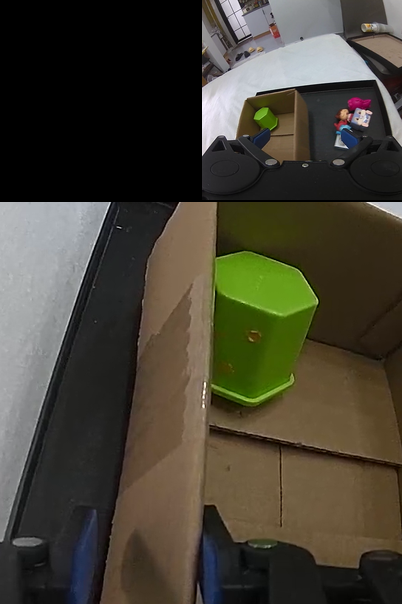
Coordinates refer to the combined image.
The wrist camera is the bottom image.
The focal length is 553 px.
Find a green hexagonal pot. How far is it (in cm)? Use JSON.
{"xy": [255, 328], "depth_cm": 21.0}
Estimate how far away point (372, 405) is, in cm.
26.7
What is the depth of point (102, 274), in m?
0.269
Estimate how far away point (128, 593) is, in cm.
14.5
